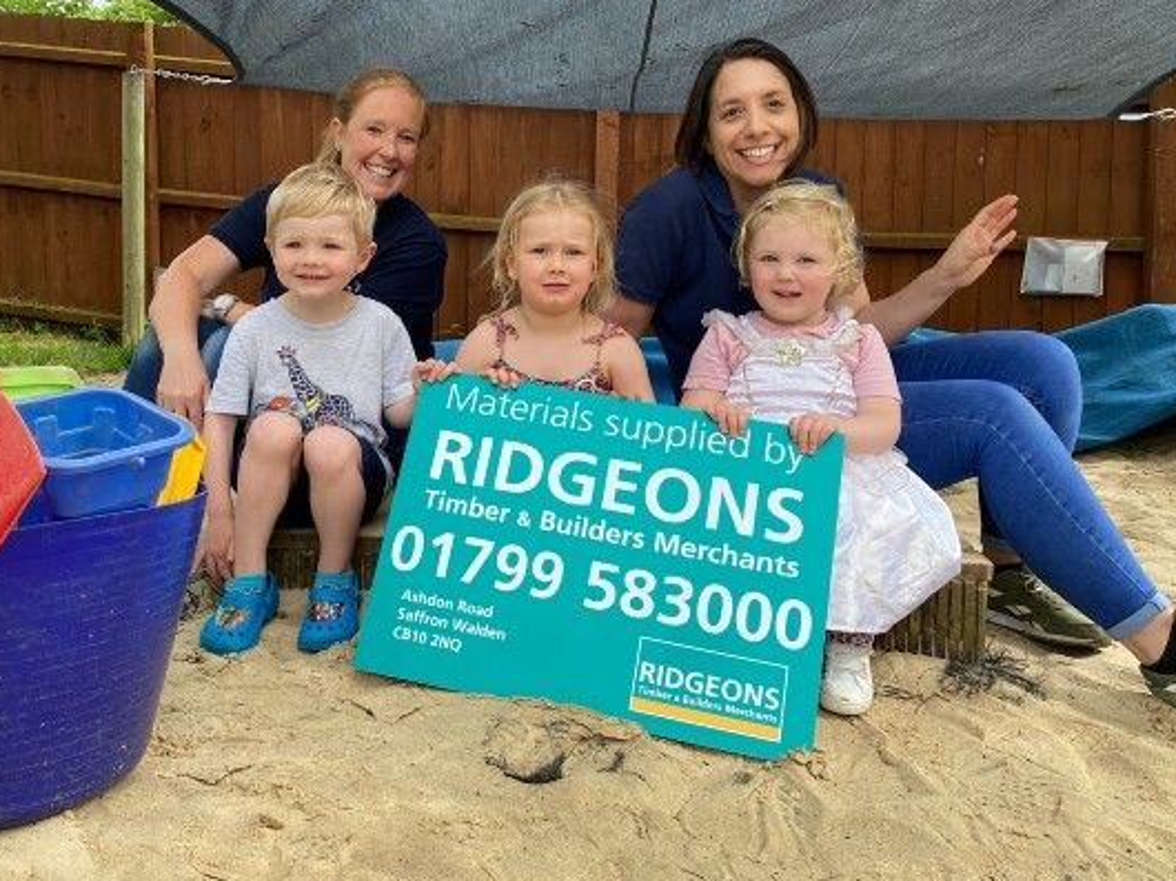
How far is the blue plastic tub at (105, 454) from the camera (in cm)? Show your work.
Edge pixels: (29, 431), (195, 433)
Real span: about 21.7 cm
Span in pixels = sqrt((195 - 29)^2 + (433 - 431)^2) = 166 px
Focal length: about 1330 px
Distance = focal length * real span / span in pixels = 1330 * 21.7 / 166 = 173.9 cm
